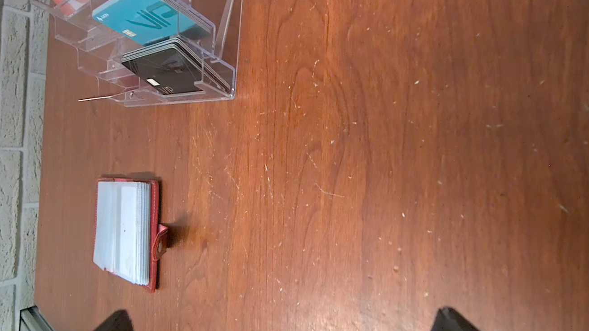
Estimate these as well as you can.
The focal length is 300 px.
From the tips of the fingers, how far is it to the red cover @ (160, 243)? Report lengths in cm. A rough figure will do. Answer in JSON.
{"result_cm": 21}
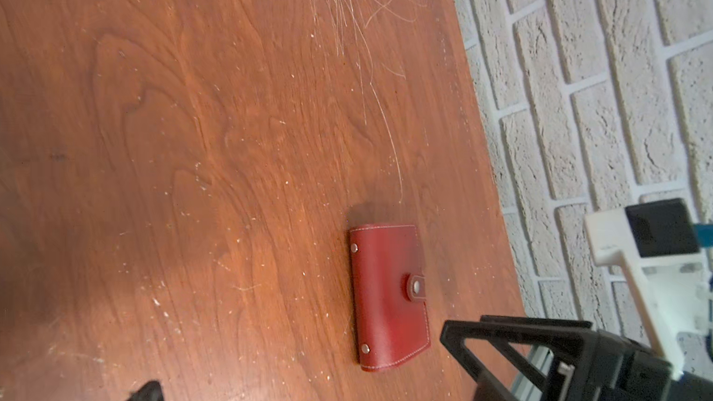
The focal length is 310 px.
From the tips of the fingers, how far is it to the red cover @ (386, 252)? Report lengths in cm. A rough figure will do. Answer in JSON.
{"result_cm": 17}
